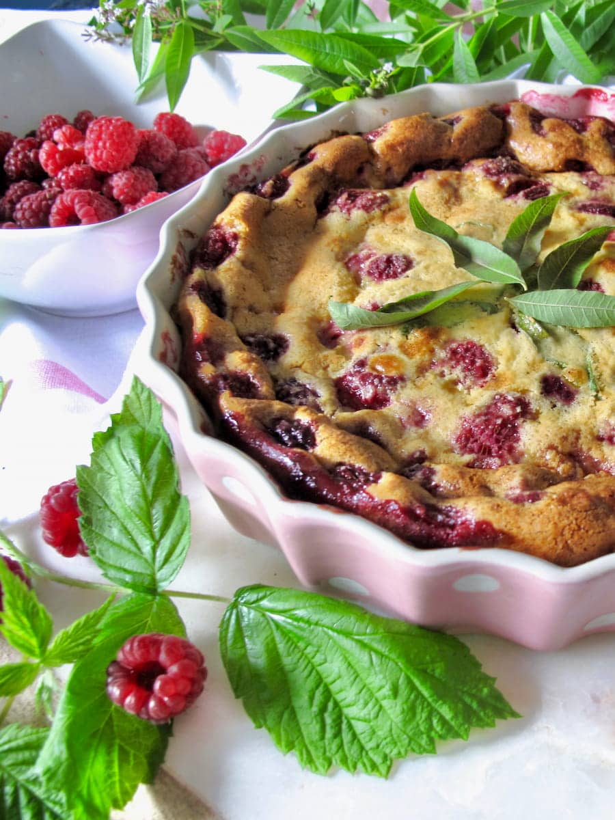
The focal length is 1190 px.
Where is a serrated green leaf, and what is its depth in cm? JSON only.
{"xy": [350, 679], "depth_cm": 25.3}
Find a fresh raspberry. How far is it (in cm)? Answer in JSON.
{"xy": [156, 676], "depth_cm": 25.5}
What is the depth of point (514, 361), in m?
0.287
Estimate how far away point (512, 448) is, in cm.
27.2
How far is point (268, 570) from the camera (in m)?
0.283
